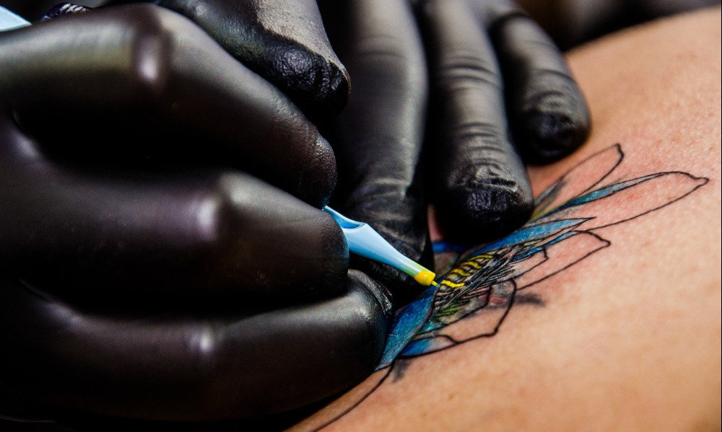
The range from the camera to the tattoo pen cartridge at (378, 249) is 16.1cm.
